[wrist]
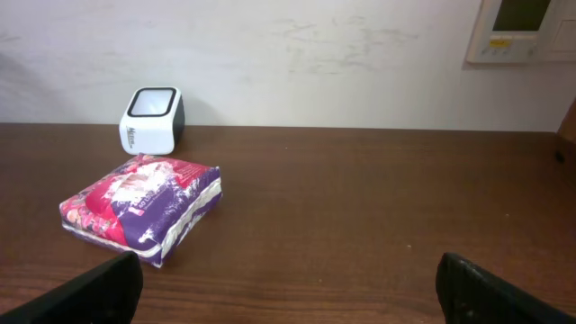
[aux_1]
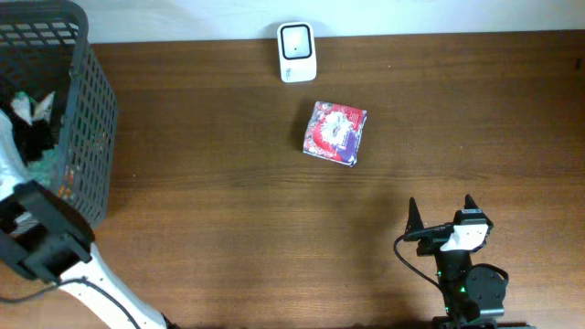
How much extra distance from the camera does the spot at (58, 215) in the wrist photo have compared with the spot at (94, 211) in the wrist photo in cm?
7.6 centimeters
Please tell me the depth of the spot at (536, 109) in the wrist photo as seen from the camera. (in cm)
58.5 centimeters
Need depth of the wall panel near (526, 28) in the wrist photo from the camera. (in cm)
50.0 centimeters
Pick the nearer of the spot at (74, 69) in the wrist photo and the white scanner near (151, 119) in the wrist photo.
the white scanner near (151, 119) in the wrist photo
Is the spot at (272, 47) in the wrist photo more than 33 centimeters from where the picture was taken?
yes
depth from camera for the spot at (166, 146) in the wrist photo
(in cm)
50.5 centimeters
